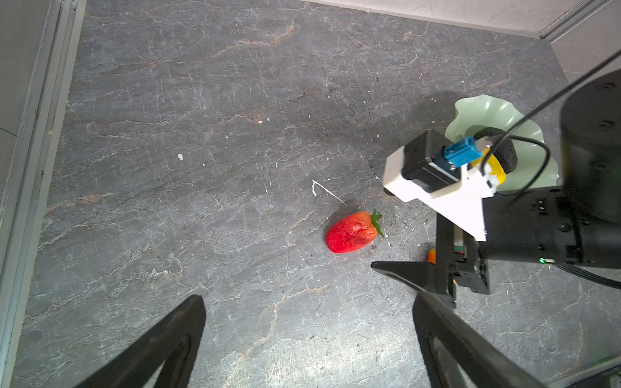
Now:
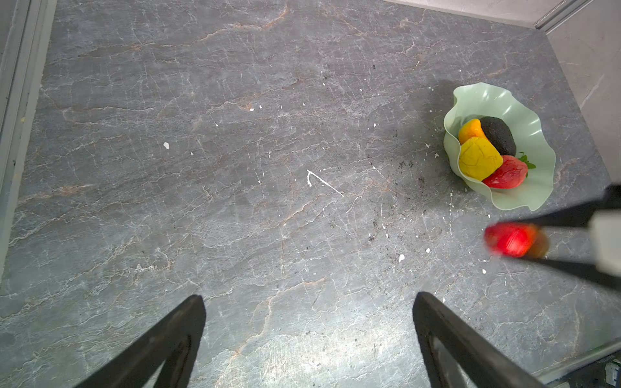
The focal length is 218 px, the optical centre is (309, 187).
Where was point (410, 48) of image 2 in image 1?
[413, 60]
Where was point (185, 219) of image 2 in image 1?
[197, 226]
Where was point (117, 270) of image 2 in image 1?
[135, 273]
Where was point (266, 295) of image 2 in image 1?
[272, 300]
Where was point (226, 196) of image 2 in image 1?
[235, 204]
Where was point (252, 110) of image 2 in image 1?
[260, 122]
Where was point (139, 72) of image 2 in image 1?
[156, 87]
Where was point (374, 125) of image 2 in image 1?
[377, 136]
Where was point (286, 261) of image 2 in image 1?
[291, 267]
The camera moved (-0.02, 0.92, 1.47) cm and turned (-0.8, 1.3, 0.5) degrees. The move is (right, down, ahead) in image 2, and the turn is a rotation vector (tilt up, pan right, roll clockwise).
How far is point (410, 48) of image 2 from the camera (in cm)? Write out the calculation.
Same point in image 1: (413, 60)
Lens distortion: small, but non-square pixels can throw off triangulation
Depth by eye ~ 46.5 cm
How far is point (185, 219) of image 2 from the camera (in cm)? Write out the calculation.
Same point in image 1: (197, 226)
Lens distortion: small
Corrected for the turn = (197, 226) rotated by (0.8, -1.3, -0.5) degrees = (191, 224)
Shift in x = 191 - 185 = 6 px, too small to triangulate
Depth by eye ~ 28.5 cm
